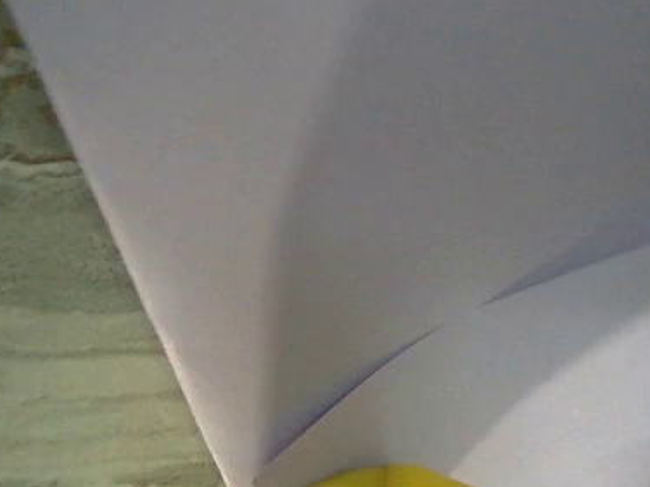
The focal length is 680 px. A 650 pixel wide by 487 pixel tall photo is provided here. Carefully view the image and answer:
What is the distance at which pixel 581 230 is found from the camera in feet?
0.317

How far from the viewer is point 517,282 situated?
0.094 meters

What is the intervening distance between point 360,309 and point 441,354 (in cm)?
1.4

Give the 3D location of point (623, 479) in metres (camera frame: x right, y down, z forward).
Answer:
(0.049, 0.039, 0.108)

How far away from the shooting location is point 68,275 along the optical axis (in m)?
0.073

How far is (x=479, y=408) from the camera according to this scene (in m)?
0.095

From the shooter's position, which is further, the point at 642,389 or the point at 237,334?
the point at 642,389

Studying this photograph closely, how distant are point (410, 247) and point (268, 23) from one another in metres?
0.032

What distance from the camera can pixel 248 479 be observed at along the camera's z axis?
0.085 metres

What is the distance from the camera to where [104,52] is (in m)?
0.070

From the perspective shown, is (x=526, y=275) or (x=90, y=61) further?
(x=526, y=275)

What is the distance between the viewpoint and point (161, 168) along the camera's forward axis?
0.074 m

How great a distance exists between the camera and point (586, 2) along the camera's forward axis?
9.0cm

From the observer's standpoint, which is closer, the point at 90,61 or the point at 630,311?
the point at 90,61

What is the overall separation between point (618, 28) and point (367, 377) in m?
0.060

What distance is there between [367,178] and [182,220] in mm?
22

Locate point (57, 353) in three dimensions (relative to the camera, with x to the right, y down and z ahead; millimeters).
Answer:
(-28, 12, 74)

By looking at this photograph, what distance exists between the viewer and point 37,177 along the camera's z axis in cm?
7.0

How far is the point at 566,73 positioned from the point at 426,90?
0.073 feet

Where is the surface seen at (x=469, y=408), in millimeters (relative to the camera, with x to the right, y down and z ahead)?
(20, 23, 94)

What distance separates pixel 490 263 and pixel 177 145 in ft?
0.145
